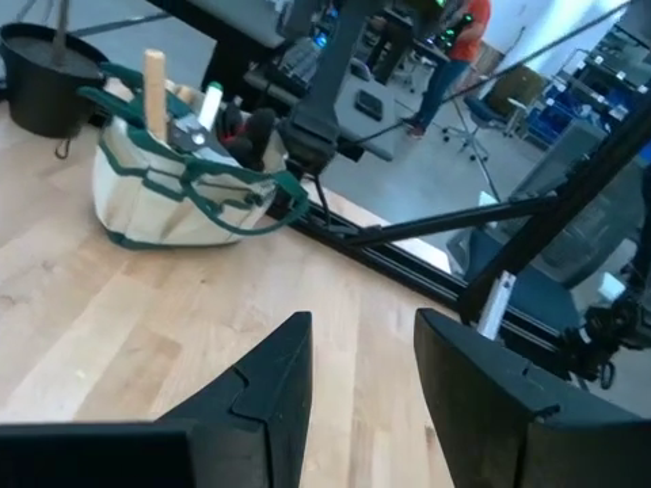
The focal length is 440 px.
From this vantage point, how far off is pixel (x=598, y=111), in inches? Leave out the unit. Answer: 199.2
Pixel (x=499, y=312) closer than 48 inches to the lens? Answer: Yes
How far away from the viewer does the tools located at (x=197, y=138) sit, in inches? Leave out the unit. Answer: 17.0
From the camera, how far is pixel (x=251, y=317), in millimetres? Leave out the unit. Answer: 488
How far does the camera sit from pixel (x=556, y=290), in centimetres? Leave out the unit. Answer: 185.1
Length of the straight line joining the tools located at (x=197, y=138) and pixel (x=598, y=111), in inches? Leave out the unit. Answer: 230.0
